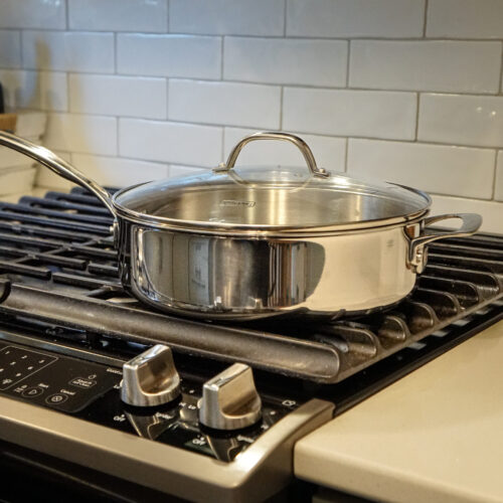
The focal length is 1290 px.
Would you say the pan body near (x=265, y=272) lies more than 300 cm from where the camera is?
nope
Could you tell me how far apart the pan helper handle near (x=431, y=237) and the glass lid near (x=271, y=196) really are?
18.0 cm
Is the pan helper handle near (x=431, y=237) in excess of 80 cm from the lens?
yep
From the camera, how far is the glass lid near (x=271, y=196)?
126.1 cm
From where this photo was taken, how far away is point (x=179, y=404)?
107.6 cm
Report the point-to-point distance between the pan body near (x=265, y=272) and point (x=26, y=427).
23.7 cm
Compute the depth of point (x=465, y=65) in camera coordinates.
149.8 cm
How far away from the viewer does point (x=26, y=427) sit?
105.6 cm
